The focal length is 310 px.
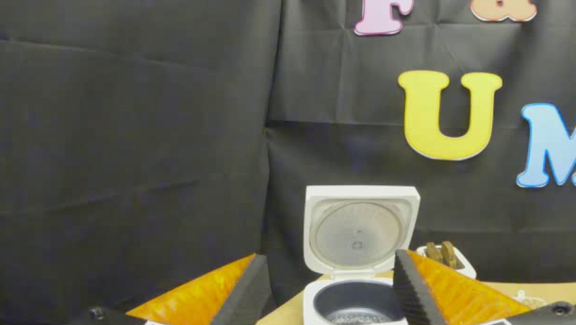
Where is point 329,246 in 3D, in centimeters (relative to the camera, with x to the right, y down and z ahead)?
(9.1, 22.3, 67.4)

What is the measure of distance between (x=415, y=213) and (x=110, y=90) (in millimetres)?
828

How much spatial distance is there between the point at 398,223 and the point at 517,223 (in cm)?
55.1

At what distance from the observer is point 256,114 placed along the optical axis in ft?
3.894

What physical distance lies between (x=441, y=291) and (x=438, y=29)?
1.105 m

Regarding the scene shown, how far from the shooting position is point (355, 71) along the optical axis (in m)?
1.068

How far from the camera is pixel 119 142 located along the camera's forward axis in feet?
2.396

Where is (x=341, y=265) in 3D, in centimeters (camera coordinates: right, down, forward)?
(12.1, 28.7, 68.5)

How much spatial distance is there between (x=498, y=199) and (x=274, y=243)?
2.937 feet

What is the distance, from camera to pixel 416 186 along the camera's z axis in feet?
3.203

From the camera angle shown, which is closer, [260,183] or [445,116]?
[445,116]

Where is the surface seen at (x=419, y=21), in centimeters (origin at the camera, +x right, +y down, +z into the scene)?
(48.3, -59.5, 93.3)

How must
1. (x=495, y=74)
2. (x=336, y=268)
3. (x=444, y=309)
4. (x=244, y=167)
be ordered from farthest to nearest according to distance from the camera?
(x=244, y=167), (x=495, y=74), (x=336, y=268), (x=444, y=309)

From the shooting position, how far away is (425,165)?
3.134 ft

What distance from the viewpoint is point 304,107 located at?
1174 mm

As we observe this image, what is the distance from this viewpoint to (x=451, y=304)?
9.0 cm

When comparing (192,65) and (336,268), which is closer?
(336,268)

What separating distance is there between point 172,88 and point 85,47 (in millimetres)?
322

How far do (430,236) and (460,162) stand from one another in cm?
32.0

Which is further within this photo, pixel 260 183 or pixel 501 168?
pixel 260 183

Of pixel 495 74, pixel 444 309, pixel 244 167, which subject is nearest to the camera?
pixel 444 309

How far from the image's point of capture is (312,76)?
1158mm

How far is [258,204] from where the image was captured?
1.232 metres
